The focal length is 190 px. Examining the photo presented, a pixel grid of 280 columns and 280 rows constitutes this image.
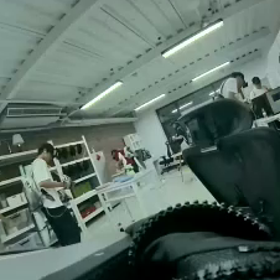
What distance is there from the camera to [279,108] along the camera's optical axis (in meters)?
3.016

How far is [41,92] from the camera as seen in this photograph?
11.520 ft

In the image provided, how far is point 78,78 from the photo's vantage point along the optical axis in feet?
11.894

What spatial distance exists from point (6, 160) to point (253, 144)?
12.168 ft

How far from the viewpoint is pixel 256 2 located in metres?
2.498

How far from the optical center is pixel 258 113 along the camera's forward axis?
11.256ft

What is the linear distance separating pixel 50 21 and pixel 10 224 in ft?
10.052

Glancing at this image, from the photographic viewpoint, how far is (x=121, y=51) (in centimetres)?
326.6

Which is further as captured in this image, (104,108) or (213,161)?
(104,108)

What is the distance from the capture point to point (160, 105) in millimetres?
5278

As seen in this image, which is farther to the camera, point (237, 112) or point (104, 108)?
point (104, 108)

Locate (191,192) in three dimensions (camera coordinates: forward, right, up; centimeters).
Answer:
(344.8, 98.4, -102.2)

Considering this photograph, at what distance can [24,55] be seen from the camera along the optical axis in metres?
2.294

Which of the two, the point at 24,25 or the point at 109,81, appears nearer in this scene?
the point at 24,25

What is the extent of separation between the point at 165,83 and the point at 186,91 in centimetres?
62.4

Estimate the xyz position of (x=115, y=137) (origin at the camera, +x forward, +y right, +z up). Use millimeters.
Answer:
(5851, -761, 59)

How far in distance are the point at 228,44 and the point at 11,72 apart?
4861mm
